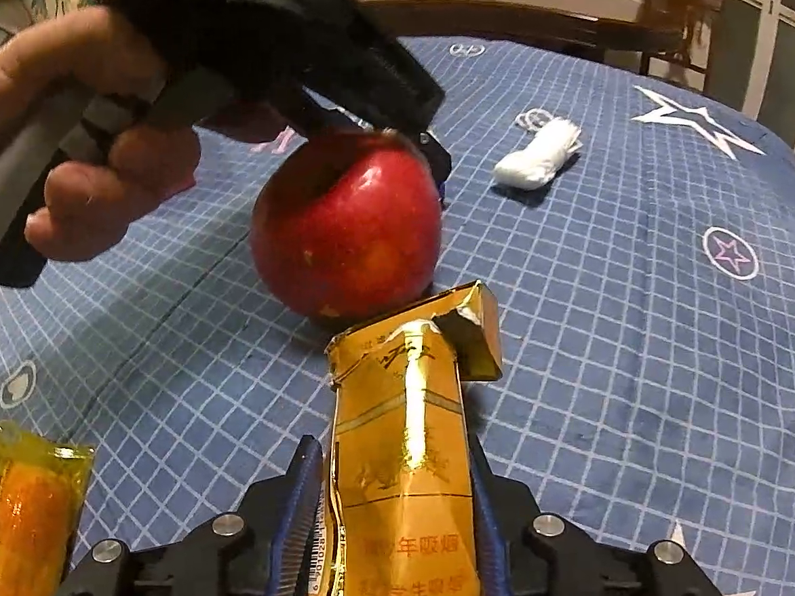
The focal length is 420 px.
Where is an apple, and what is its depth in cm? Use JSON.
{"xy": [349, 230], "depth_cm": 13.4}
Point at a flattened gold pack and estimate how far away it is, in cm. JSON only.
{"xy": [400, 420], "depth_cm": 9.4}
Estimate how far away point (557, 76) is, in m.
0.359
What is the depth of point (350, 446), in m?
0.101
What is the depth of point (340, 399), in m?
0.112
